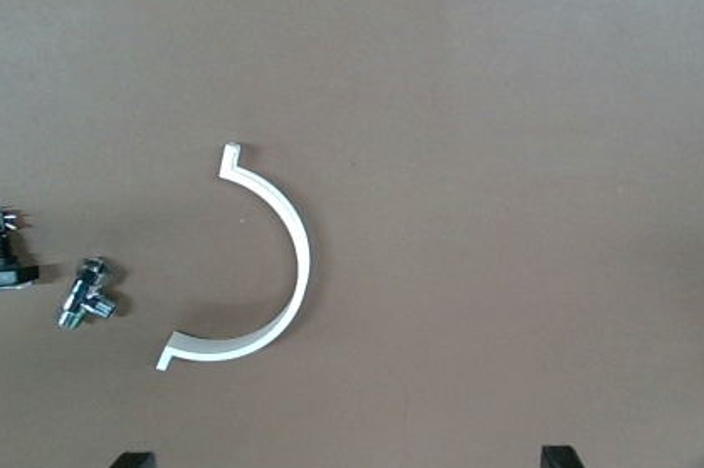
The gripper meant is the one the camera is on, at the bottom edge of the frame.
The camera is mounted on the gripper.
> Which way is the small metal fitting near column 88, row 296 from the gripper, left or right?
Going by the photo, left.
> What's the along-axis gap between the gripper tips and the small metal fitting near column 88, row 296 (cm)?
Approx. 35.4 cm.
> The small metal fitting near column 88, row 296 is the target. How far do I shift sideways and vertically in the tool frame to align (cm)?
Move 23.5 cm to the left and 3.1 cm down.
